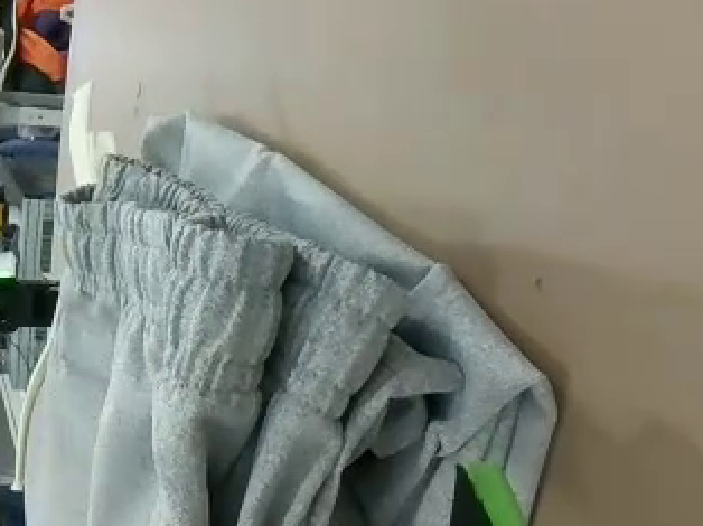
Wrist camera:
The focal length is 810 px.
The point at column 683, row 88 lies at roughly 0.158 metres from the camera.
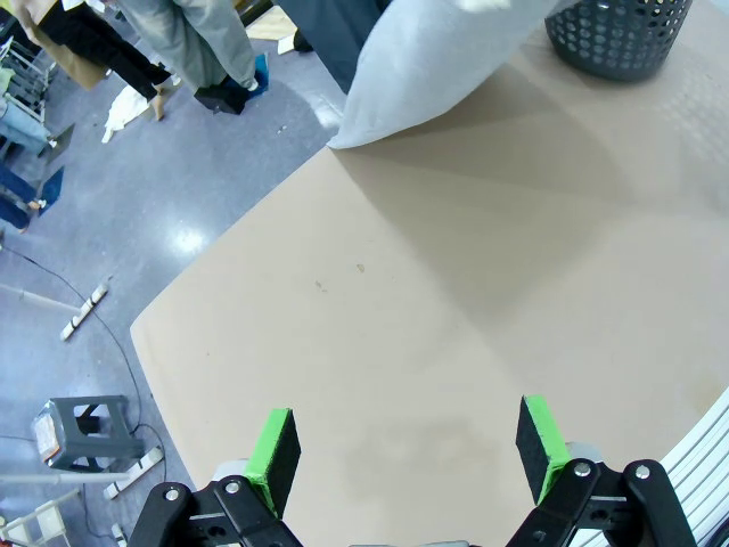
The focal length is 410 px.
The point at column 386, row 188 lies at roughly 0.510 metres from the camera.
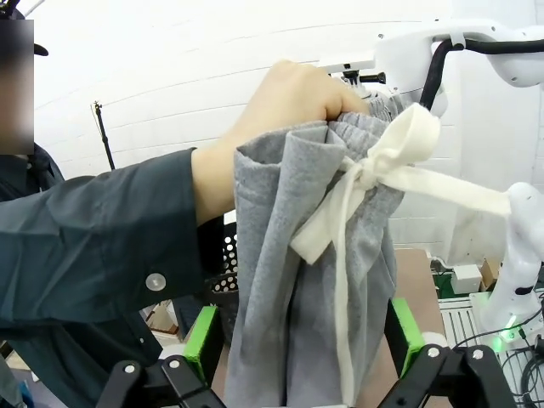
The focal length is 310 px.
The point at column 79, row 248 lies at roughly 0.165 metres from the camera.
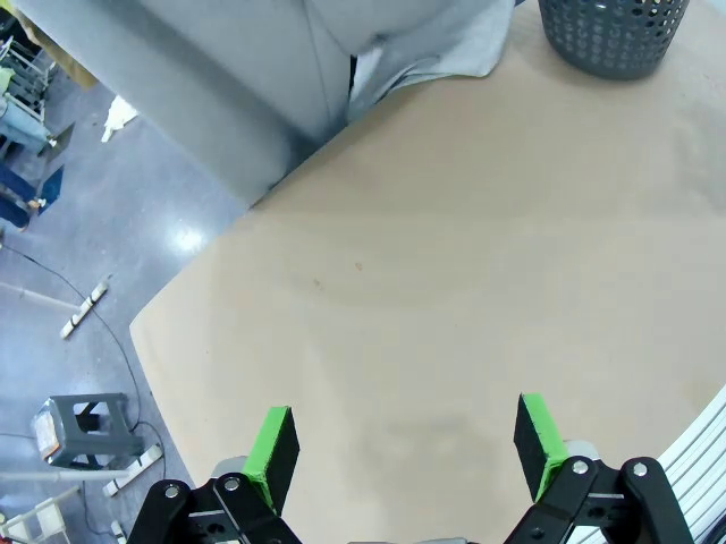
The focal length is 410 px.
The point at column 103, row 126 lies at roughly 2.342 metres from the camera.
